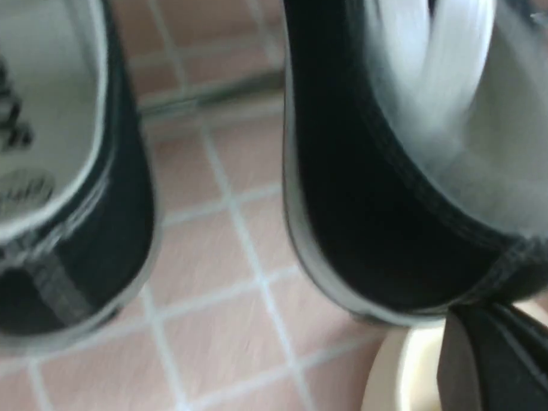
which farther point 127,37 vs point 85,338	Point 127,37.
closer: point 173,12 or point 1,376	Point 1,376.
estimated depth of point 462,328	10.5 cm.
